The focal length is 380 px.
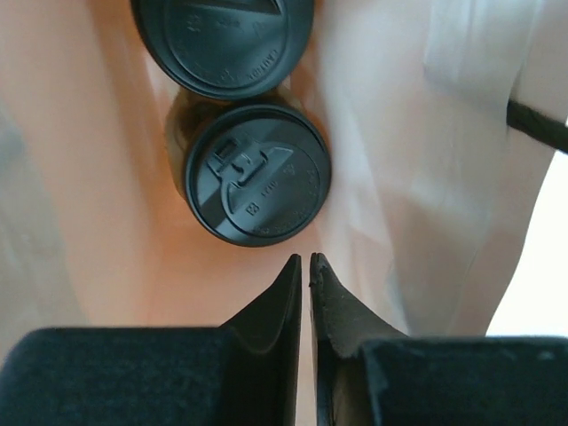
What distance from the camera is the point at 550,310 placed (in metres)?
0.278

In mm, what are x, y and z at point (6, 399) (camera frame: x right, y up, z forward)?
(-22, -15, 32)

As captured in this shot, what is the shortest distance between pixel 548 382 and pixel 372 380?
0.046ft

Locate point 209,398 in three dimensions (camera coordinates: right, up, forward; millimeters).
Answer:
(-6, -14, 30)

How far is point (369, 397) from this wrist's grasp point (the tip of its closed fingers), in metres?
0.118

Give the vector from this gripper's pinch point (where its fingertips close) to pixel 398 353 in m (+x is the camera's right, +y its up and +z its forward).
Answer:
(0.001, 0.008, -0.118)

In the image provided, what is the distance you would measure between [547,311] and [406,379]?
12.63 inches

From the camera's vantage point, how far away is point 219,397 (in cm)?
3.0

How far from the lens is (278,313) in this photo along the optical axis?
8.8 cm

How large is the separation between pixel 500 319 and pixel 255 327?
0.977ft

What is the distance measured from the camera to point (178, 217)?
0.219m

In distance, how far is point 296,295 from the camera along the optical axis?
101 mm

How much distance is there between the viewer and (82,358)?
0.033 m

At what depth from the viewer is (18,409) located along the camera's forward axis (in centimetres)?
3.1

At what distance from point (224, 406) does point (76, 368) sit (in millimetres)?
13

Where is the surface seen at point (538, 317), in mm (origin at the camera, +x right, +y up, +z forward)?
(199, -82, 287)

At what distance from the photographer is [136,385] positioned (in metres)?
0.031

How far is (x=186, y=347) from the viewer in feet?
0.108
